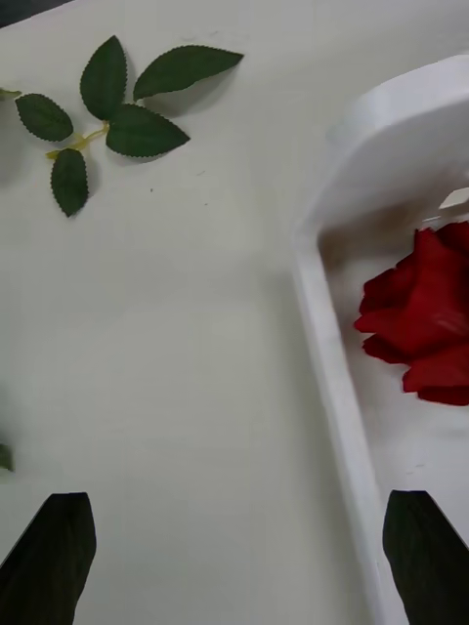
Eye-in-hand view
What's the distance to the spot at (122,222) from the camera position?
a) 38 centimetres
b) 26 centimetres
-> b
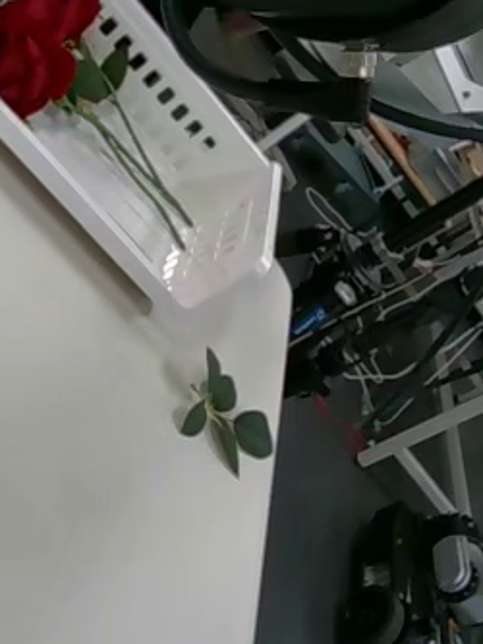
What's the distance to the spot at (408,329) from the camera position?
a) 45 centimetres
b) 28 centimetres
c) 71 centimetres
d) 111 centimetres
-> d
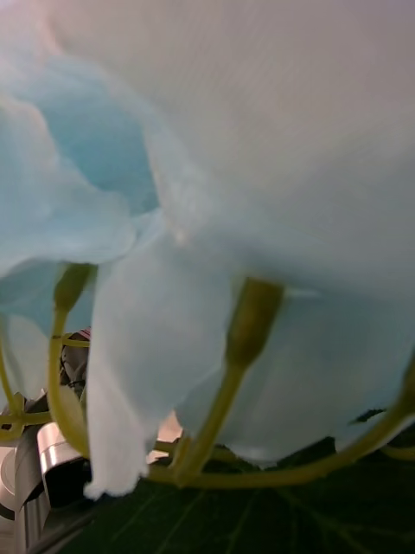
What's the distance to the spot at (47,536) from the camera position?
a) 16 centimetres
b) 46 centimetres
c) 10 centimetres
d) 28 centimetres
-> a
